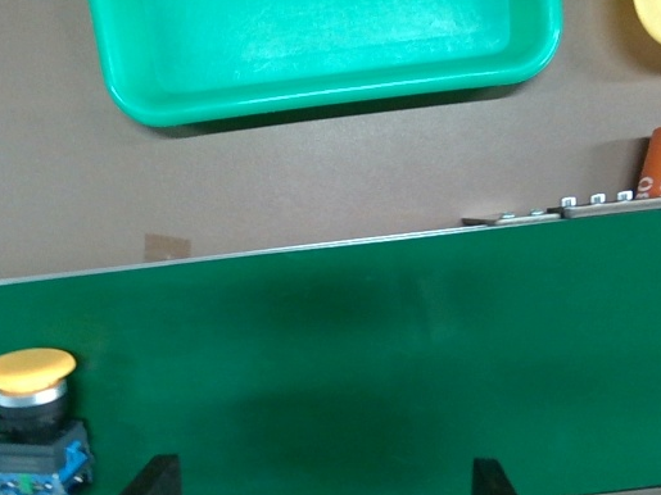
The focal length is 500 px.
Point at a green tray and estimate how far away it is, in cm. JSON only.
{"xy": [190, 50], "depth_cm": 28.9}
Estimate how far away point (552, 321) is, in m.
0.25
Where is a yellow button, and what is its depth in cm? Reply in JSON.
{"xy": [22, 372], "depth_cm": 23.2}
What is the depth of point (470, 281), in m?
0.25
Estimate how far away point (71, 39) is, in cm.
28.9
